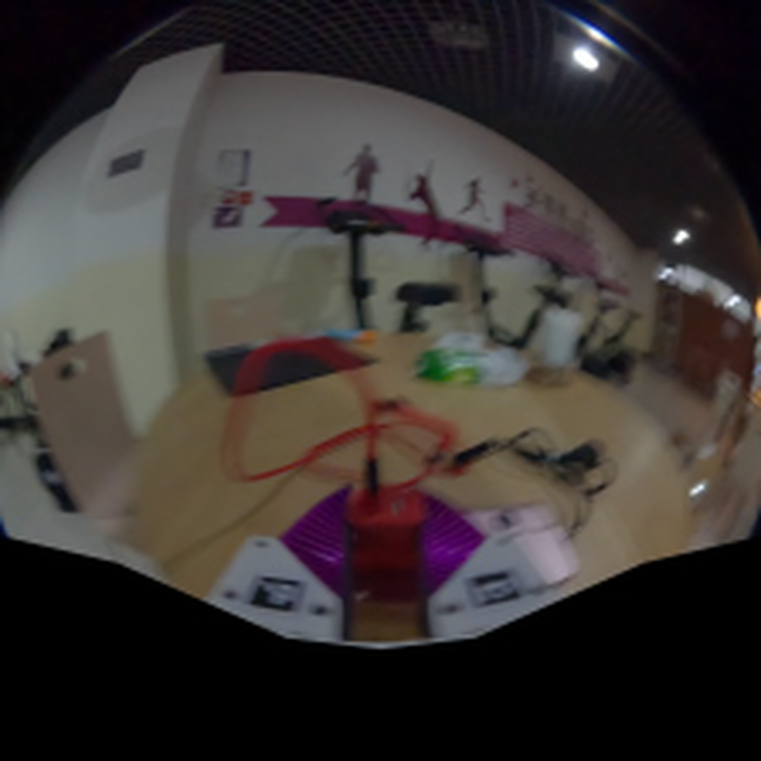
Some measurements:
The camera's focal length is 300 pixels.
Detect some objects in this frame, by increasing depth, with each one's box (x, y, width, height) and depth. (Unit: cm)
white bottle: [540, 306, 41, 64]; 53.0 cm
black laptop: [204, 336, 170, 58]; 54.2 cm
wooden chair: [207, 296, 72, 54]; 125.9 cm
exercise bike: [469, 241, 102, 109]; 168.1 cm
exercise bike: [574, 296, 44, 64]; 231.4 cm
exercise bike: [581, 309, 61, 75]; 335.3 cm

